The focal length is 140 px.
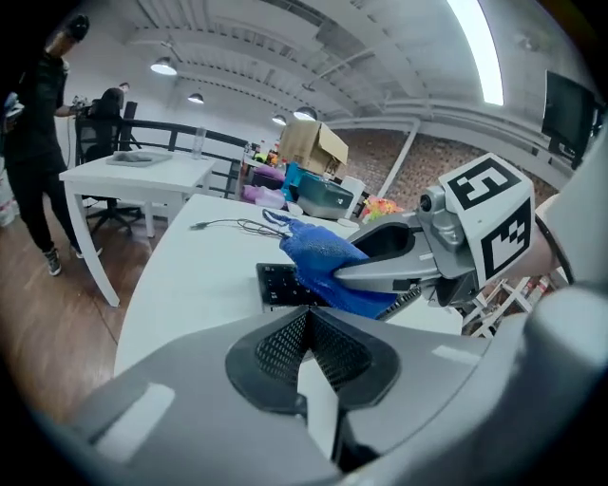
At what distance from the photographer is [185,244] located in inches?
7.31

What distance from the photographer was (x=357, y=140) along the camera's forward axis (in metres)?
2.785

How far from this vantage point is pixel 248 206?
0.397 metres

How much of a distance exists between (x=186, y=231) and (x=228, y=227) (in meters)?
0.081

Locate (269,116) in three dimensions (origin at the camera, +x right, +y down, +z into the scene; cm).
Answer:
(-104.1, -351.8, 325.5)

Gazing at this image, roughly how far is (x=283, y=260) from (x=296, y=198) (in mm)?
418

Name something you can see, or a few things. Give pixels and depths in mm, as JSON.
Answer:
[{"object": "cloth", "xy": [324, 255], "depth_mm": 134}]

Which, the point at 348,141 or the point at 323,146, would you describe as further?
the point at 348,141

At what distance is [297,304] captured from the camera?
0.162 metres

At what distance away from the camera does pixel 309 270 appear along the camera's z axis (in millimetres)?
140

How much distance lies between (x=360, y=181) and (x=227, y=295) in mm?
780

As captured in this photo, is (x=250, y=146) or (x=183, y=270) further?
(x=250, y=146)

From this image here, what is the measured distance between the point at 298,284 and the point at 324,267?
6.2 cm

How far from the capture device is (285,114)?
3.407m

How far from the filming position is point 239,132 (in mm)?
3168

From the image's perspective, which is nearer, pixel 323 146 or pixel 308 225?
pixel 308 225

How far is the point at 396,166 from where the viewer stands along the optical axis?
195.9 cm

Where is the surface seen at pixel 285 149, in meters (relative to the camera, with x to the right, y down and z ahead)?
(-0.138, -0.608, 0.863)
